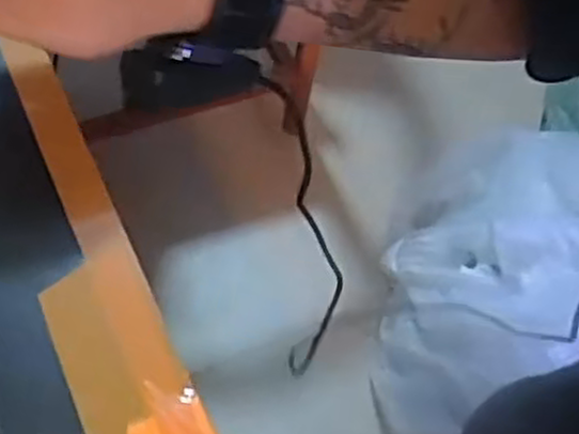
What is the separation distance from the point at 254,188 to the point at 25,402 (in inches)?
36.45

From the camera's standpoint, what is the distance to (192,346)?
1.077 metres

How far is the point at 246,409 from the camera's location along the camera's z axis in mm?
1062

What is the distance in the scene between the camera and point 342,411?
107.8 centimetres

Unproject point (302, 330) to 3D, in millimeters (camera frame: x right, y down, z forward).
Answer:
(14, 152, 1104)

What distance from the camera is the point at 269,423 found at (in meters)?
1.062

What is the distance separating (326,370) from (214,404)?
6.06 inches

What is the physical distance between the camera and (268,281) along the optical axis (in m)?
1.149

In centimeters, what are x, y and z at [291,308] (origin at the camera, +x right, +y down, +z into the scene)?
(-0.1, 12.5, 112.6)

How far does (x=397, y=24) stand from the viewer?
0.405 metres

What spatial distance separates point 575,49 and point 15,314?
0.904 ft

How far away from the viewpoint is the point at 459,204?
1210mm

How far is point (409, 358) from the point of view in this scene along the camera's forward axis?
3.434ft

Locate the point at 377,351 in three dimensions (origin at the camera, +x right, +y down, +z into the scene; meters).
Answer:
(0.108, 0.172, 1.084)

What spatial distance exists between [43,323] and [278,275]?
83.9 cm

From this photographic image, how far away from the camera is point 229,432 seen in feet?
3.464

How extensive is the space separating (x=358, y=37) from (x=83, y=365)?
21.0 cm
